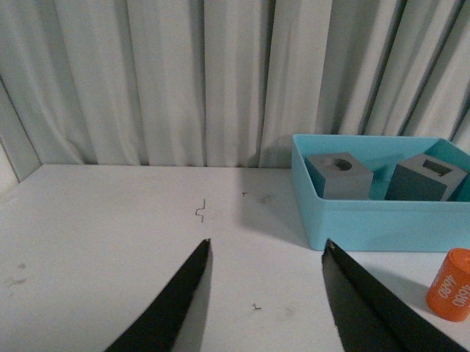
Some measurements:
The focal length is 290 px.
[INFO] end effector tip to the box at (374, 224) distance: 37.4 centimetres
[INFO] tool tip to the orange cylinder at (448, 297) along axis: 15.1 centimetres
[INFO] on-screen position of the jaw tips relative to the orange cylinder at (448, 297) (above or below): above
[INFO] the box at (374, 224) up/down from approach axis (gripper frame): down by 19.5 centimetres
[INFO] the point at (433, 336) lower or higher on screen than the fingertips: lower
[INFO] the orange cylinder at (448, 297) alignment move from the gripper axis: right by 24.4 centimetres and down by 22.3 centimetres
